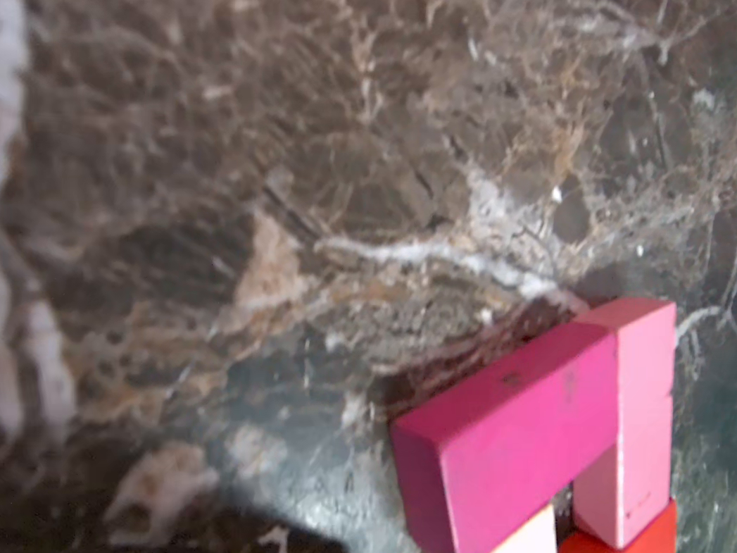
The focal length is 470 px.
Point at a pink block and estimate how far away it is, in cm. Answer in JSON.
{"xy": [501, 439], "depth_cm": 9.6}
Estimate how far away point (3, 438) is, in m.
0.061
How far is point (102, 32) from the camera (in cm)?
6.1
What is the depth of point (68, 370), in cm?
6.4
